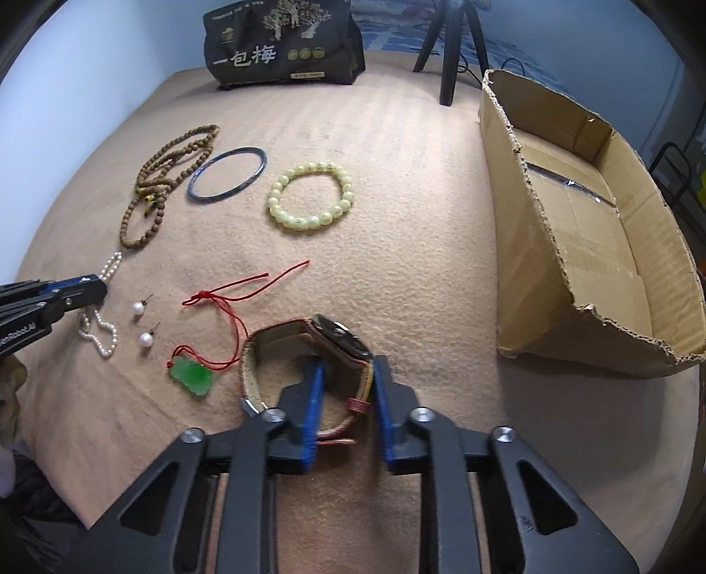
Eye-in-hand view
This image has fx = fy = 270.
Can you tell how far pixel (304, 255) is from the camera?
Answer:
149 mm
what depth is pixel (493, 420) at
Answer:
105 mm
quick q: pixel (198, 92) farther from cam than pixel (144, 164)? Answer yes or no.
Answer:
Yes
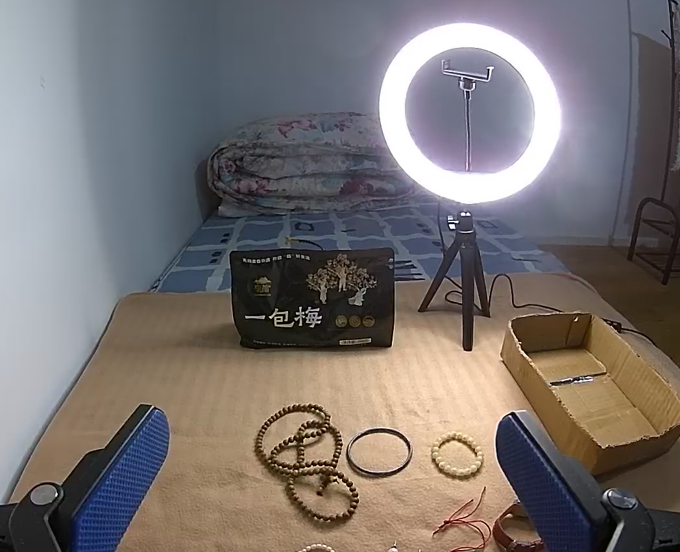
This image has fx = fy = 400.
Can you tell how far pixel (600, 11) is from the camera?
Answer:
1453 mm
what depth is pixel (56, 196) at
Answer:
476 mm
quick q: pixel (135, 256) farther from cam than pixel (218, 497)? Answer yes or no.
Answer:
Yes
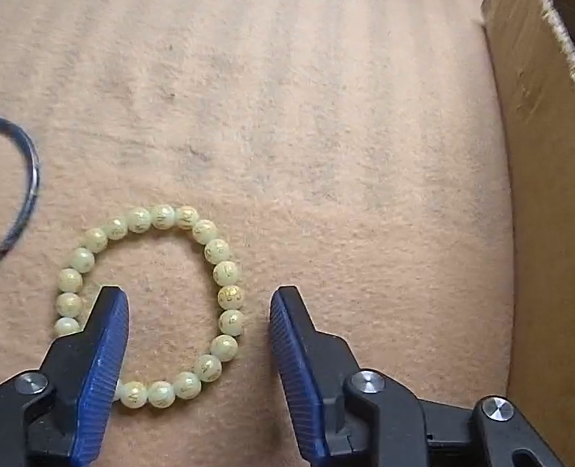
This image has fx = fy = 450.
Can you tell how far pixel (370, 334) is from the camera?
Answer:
134 mm
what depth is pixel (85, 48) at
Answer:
158 mm
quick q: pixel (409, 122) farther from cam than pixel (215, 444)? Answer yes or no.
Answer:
Yes
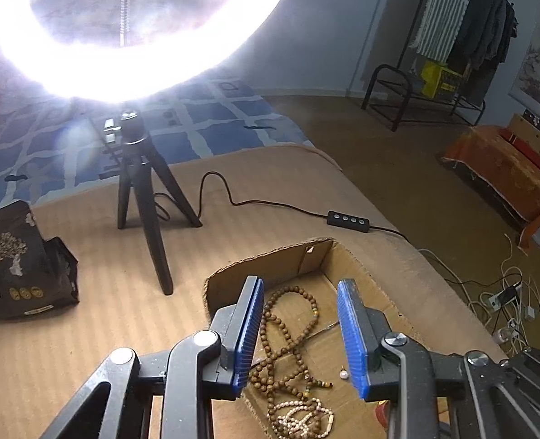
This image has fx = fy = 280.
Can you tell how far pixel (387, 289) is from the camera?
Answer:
354 mm
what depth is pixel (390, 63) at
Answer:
1838 mm
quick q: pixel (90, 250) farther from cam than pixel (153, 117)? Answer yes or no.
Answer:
No
